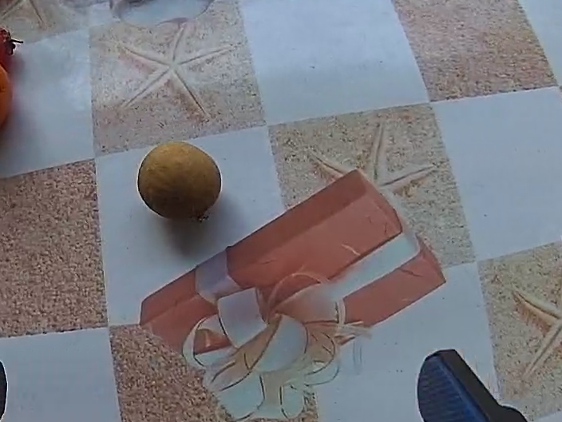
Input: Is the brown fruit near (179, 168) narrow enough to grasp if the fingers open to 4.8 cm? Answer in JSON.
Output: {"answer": true}
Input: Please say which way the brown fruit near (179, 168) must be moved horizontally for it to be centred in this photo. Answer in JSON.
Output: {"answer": "right"}
